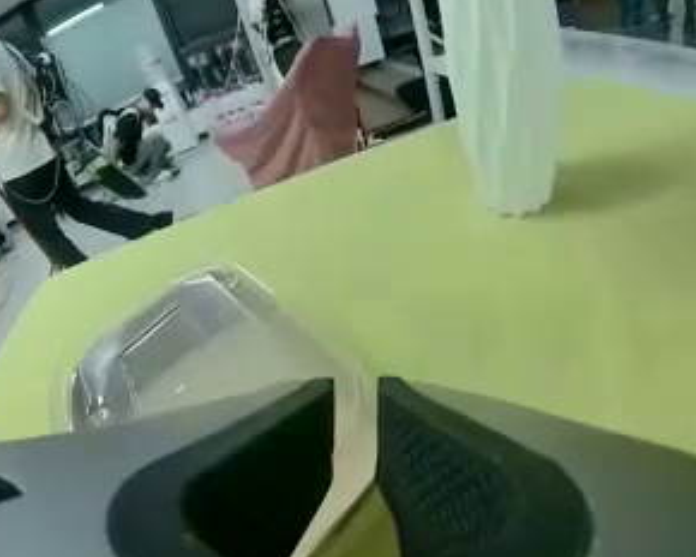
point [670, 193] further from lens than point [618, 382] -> yes
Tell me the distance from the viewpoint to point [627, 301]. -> 16.6 cm
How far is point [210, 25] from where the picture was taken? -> 344.9 cm
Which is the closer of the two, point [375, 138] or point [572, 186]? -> point [572, 186]
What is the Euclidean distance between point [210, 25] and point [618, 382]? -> 478.4 cm
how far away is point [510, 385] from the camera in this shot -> 16.7 cm
